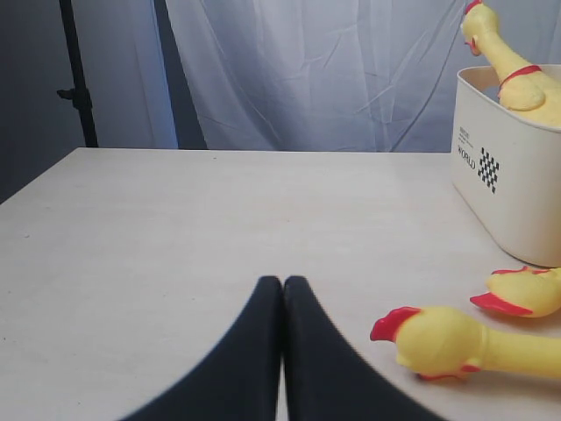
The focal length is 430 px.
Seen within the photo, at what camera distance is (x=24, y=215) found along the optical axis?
55.1cm

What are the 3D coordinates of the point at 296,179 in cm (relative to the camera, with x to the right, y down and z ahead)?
(2.4, -1.6, 61.5)

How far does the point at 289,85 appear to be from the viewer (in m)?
0.841

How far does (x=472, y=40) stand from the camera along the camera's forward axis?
588 millimetres

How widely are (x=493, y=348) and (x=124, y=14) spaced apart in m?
0.931

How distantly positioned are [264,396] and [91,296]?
0.397 metres

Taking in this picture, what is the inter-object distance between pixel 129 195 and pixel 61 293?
19.4 cm

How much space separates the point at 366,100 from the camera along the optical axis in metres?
0.806

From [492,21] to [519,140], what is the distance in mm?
263

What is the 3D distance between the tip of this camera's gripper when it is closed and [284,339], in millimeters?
26

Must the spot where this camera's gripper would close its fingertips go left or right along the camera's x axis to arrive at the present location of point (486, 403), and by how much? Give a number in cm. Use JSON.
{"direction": "right", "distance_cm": 14.3}

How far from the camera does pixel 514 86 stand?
0.507 meters

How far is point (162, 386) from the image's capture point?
32.4cm

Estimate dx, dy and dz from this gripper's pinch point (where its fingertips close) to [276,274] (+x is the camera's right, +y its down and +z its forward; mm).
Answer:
(-5, 52, 313)

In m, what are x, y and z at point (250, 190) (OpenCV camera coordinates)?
(-0.041, 0.000, 0.590)

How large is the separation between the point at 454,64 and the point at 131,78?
70.9 cm

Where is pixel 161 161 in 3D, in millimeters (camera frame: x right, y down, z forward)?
(-188, -46, 687)

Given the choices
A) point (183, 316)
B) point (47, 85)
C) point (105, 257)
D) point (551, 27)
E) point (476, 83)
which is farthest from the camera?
point (47, 85)

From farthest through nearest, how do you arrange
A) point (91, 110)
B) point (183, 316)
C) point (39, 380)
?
1. point (91, 110)
2. point (183, 316)
3. point (39, 380)

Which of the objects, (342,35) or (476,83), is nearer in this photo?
(476,83)

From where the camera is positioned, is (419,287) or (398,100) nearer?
(419,287)

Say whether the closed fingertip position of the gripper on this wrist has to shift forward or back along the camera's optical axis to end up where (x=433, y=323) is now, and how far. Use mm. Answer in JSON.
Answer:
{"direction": "forward", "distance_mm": 178}

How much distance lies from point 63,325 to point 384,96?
63.3 centimetres

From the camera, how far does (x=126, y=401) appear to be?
31.4cm

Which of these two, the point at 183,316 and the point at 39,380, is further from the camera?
the point at 183,316

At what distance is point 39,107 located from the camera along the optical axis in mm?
984

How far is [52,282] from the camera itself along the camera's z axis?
1.420 ft
